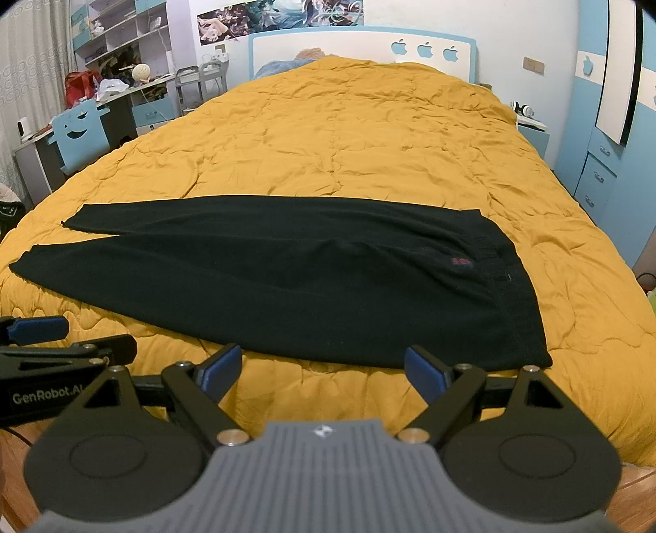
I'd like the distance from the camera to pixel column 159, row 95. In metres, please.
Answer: 1.735 m.
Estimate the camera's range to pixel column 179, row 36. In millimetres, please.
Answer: 1565 mm.
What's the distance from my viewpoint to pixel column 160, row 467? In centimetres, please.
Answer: 4.3 cm.
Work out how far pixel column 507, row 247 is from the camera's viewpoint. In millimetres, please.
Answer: 438 mm.
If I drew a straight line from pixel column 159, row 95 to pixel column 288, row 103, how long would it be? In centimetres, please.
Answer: 128.9 cm.
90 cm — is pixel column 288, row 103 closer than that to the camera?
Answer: No.
